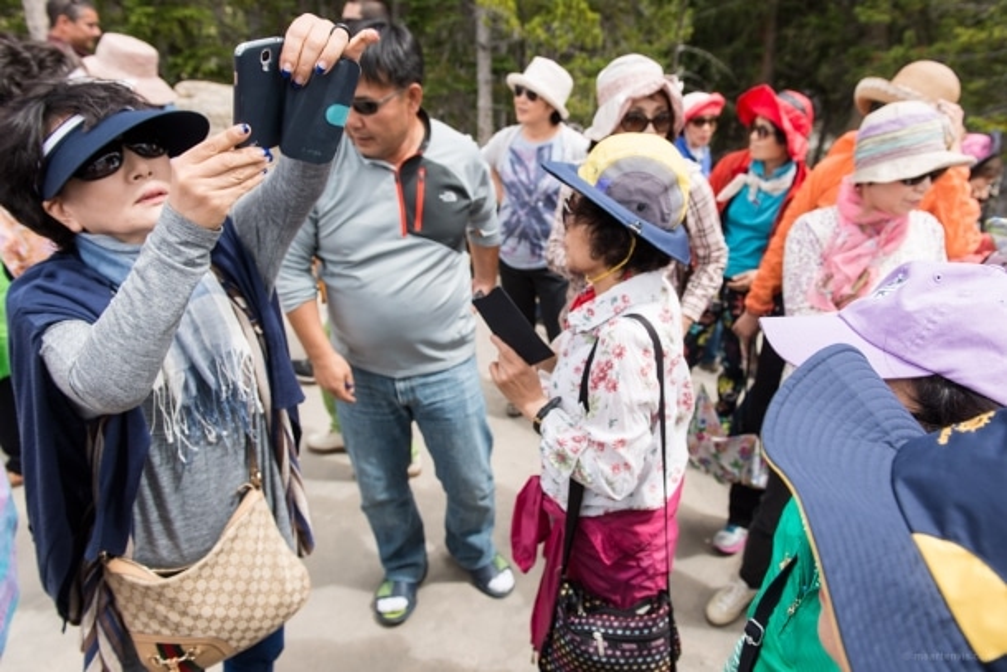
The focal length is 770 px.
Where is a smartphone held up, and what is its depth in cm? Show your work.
Pixel: (291, 103)
Edge pixels: (235, 68), (342, 132)
Size in the image = √((342 − 235)² + (132 − 68)²) = 125 px
True size ≈ 17.9 cm
Distance = focal length × true size ÷ size in the image = 770 × 17.9 ÷ 125 = 110.3 cm
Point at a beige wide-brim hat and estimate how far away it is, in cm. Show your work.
Pixel: (910, 86)
Edge pixels: (854, 94), (956, 78)
Size in the image = √((956 − 854)² + (94 − 78)²) = 103 px
True size ≈ 32.9 cm
Distance = focal length × true size ÷ size in the image = 770 × 32.9 ÷ 103 = 246.0 cm
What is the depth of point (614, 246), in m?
1.355
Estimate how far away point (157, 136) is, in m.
1.148
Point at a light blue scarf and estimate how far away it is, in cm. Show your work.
Pixel: (193, 359)
Edge pixels: (109, 236), (240, 443)
Size in the image = √((240 − 109)² + (443 − 236)²) = 245 px
True size ≈ 38.6 cm
Distance = focal length × true size ÷ size in the image = 770 × 38.6 ÷ 245 = 121.3 cm
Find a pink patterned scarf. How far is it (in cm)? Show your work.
Pixel: (854, 250)
Edge pixels: (826, 311), (875, 210)
Size in the image = √((875 − 826)² + (311 − 210)²) = 112 px
True size ≈ 26.6 cm
Distance = focal length × true size ÷ size in the image = 770 × 26.6 ÷ 112 = 182.9 cm
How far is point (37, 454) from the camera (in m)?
1.109
